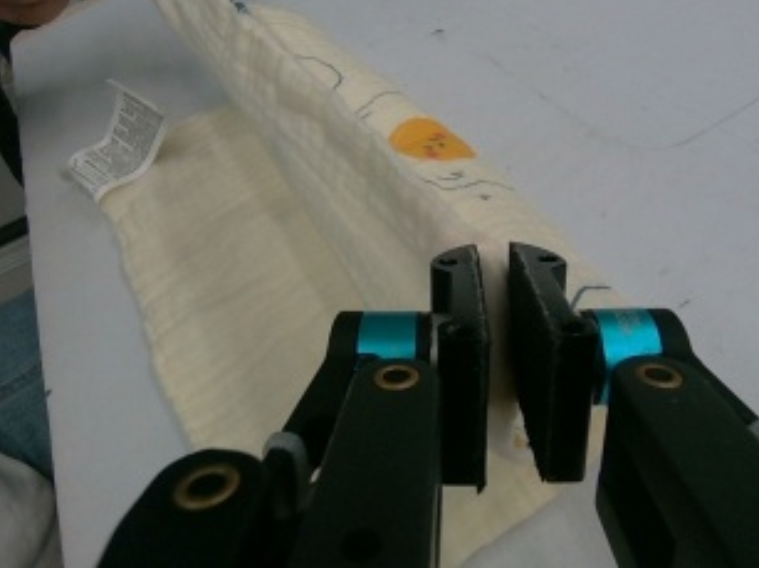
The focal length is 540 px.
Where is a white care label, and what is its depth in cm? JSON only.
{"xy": [112, 164], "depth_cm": 31.2}
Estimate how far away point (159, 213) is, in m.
0.280
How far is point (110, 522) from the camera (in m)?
0.186
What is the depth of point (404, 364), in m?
0.072
